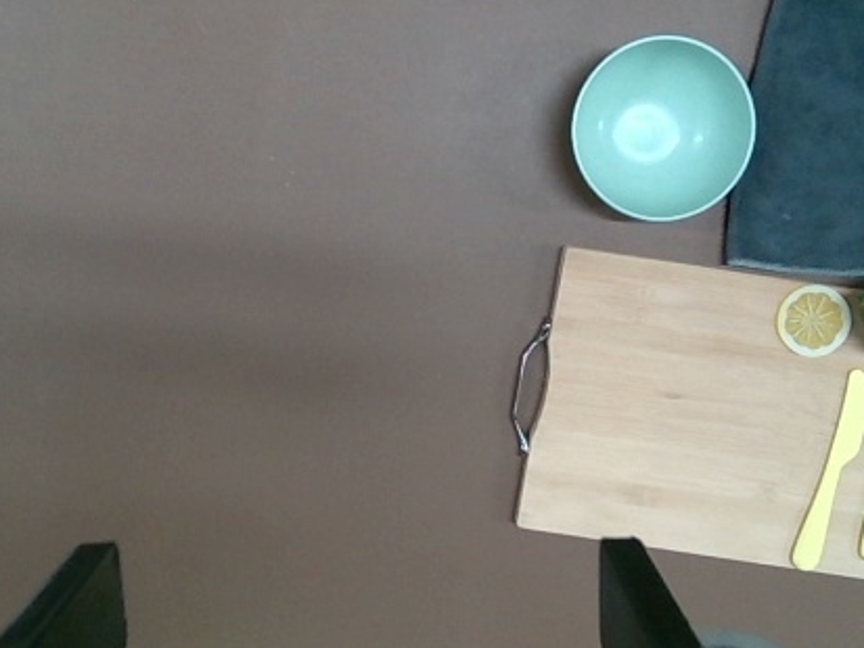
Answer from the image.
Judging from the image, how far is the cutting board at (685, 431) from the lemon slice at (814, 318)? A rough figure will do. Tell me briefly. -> Best guess: 14 cm.
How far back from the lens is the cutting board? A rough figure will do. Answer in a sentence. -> The cutting board sits about 65 cm away.
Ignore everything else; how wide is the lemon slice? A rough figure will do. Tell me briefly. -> 6 cm
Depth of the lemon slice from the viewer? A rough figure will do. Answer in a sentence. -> I'd estimate 64 cm.
